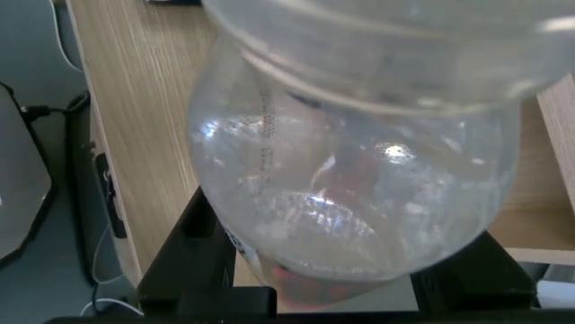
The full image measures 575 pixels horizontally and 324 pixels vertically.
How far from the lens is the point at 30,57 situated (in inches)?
30.87

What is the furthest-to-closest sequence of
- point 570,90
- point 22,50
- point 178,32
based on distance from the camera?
point 22,50 > point 178,32 > point 570,90

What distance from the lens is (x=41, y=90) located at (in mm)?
783

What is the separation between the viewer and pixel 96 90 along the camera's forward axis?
271 mm

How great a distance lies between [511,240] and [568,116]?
150mm

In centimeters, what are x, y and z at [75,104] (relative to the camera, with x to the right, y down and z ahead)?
(-59.5, -15.8, 82.1)

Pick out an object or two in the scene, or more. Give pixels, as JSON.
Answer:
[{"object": "bottle", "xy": [360, 180]}]

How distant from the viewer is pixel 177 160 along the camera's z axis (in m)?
0.300

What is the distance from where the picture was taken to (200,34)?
0.350 m

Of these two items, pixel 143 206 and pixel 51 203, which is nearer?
pixel 143 206

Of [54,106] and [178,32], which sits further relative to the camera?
[54,106]

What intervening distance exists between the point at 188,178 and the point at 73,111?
0.729m

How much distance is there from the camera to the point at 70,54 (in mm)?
841

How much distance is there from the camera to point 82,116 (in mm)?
830

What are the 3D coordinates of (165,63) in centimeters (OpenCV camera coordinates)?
(-13.1, -10.6, 31.9)

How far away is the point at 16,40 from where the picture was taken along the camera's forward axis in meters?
0.776

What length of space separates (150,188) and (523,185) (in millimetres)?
437

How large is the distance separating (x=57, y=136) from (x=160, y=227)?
728mm
